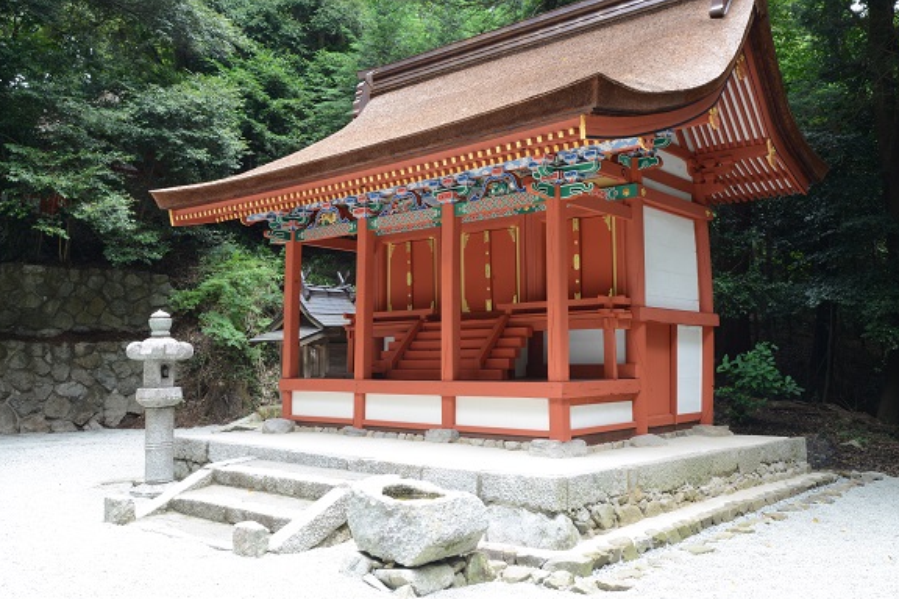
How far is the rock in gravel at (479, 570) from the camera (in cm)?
452.3
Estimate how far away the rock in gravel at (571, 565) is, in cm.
458.2
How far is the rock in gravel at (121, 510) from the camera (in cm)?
610.2
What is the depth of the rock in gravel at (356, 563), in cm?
444.1
